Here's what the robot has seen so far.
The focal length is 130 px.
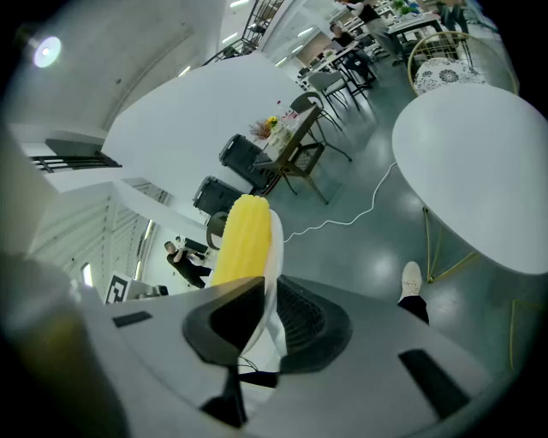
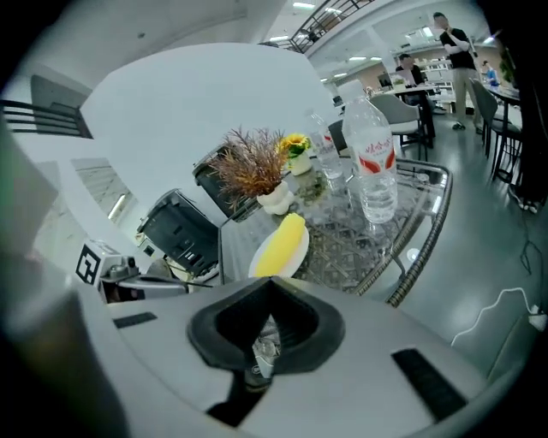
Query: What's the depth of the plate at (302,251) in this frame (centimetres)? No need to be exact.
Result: 25 centimetres
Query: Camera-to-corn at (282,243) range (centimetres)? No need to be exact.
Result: 26 centimetres
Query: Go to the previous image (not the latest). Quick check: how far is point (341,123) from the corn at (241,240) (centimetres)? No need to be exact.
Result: 224 centimetres
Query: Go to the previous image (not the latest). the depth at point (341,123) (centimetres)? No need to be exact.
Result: 155 centimetres
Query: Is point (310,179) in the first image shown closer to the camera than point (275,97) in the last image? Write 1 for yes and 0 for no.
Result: 1
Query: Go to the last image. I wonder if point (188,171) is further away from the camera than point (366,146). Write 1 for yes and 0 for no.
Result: 1
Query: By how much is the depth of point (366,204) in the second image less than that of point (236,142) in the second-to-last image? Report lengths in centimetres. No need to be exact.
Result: 165 centimetres
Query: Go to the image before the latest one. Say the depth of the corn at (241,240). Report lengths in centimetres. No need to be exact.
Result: 12 centimetres
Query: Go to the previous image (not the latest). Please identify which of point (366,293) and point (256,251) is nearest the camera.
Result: point (256,251)
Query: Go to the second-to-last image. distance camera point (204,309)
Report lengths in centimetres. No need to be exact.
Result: 6 centimetres
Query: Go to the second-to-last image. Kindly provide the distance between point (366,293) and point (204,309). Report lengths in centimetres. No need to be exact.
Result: 91 centimetres
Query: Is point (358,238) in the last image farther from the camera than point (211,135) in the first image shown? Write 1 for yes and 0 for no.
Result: 0
